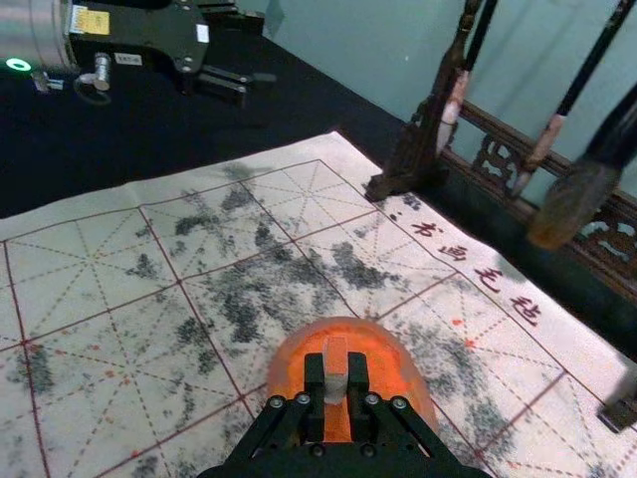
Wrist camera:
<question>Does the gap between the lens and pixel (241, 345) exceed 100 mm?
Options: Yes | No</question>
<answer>Yes</answer>
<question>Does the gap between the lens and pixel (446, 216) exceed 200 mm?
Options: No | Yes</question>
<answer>Yes</answer>
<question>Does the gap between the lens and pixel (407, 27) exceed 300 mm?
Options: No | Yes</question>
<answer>Yes</answer>
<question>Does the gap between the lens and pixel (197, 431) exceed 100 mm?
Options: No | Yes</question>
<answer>Yes</answer>
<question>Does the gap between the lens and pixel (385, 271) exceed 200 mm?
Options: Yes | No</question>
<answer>Yes</answer>
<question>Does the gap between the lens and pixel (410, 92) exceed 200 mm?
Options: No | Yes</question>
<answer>Yes</answer>
